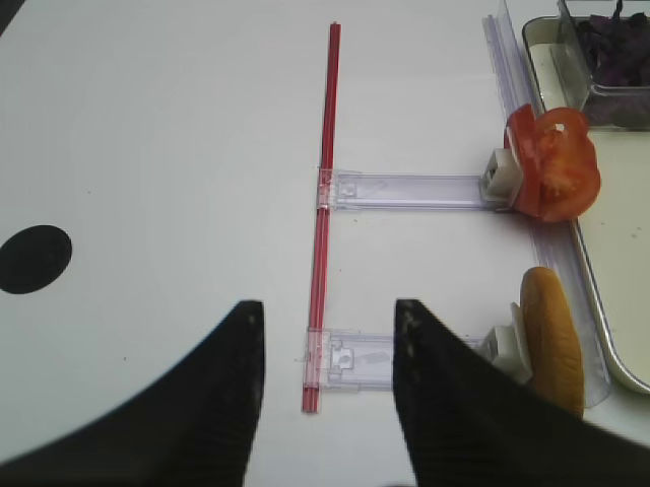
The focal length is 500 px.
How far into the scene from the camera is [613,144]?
0.42 meters

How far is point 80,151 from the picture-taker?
1.465 feet

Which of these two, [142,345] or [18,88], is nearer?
[142,345]

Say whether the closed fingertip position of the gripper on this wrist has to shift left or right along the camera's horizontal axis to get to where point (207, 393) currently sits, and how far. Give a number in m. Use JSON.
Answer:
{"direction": "left", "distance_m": 0.019}

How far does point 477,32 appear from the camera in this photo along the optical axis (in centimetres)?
51.5

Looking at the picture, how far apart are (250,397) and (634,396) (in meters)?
0.30

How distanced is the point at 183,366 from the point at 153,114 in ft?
1.40

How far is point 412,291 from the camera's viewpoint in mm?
358

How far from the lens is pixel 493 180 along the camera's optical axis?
376 mm

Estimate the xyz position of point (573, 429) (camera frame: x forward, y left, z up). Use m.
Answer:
(0.064, -0.032, -0.027)

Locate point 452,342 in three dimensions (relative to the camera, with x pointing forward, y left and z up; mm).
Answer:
(93, -24, -23)

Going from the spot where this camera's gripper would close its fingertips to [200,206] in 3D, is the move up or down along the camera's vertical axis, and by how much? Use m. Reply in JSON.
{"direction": "up", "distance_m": 0.039}

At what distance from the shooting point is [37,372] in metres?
0.34

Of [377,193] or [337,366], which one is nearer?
[337,366]

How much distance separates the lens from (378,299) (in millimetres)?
355

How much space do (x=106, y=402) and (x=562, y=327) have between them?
0.28m

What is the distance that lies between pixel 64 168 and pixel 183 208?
12.0cm

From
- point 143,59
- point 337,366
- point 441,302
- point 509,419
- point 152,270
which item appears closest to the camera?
point 509,419

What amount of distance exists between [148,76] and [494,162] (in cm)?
34.2

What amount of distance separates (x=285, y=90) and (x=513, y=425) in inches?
17.57

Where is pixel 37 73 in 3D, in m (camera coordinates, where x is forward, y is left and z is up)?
(0.510, 0.294, 0.149)

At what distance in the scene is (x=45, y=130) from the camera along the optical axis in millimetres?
464

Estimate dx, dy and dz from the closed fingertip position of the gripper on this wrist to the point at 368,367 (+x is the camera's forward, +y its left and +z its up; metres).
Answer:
(0.208, -0.026, -0.070)

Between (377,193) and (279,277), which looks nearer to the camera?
(279,277)

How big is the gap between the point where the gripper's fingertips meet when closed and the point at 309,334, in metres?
0.23

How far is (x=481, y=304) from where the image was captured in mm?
350

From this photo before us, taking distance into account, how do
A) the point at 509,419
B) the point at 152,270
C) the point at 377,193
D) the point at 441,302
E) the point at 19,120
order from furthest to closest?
the point at 19,120 > the point at 377,193 > the point at 152,270 > the point at 441,302 > the point at 509,419
